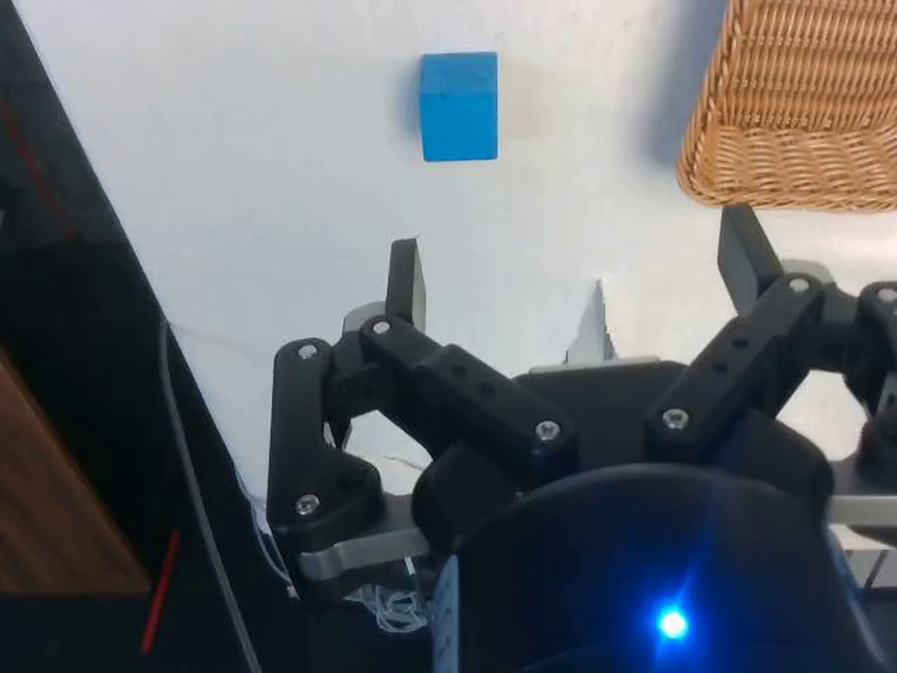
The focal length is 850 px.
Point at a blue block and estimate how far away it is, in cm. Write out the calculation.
Pixel: (460, 105)
Opposite edges: (458, 53), (458, 161)
Size in the image = 161 - 53 = 108 px
Actual size: about 6.8 cm
Depth = focal length * actual size / size in the image = 850 * 6.8 / 108 = 53.5 cm
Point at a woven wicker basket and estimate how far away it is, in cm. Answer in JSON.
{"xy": [799, 105], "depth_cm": 56.8}
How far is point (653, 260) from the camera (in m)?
0.678
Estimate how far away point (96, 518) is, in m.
1.038
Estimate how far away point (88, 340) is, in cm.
145.8
